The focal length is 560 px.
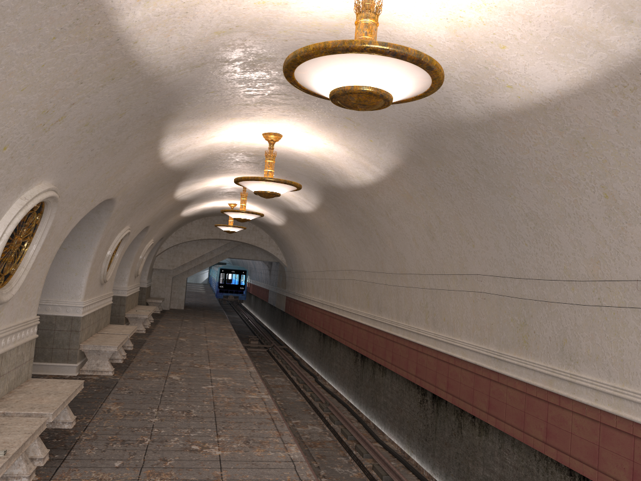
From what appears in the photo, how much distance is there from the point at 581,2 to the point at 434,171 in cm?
356

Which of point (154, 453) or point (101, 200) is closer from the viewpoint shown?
point (154, 453)

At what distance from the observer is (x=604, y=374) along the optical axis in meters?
5.14

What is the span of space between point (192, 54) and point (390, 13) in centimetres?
168

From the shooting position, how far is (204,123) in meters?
7.07

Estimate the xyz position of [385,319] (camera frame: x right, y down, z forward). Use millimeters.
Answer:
(1294, 1569, 11088)

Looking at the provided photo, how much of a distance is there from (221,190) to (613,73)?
11646 millimetres

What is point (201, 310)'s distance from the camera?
2441 cm

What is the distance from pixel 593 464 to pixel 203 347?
997 cm

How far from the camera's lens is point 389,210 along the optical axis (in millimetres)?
9159

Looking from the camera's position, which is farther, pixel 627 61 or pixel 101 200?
pixel 101 200

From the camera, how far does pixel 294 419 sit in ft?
39.2

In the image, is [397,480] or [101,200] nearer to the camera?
[101,200]

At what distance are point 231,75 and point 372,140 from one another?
2.36 m

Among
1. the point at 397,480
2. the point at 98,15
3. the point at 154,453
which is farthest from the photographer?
the point at 397,480

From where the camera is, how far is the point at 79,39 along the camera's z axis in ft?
11.3

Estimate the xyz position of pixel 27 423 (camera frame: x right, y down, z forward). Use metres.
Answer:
(-2.56, 1.59, 4.85)

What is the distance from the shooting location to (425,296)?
29.9 ft

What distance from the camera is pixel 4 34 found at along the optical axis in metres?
2.86

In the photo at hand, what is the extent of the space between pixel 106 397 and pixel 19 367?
2.05 meters

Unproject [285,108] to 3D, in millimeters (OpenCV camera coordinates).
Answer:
(-437, -1630, 6866)

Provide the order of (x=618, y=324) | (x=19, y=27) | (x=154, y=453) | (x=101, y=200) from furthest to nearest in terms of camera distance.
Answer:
(x=101, y=200)
(x=154, y=453)
(x=618, y=324)
(x=19, y=27)

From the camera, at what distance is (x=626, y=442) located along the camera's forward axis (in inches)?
190
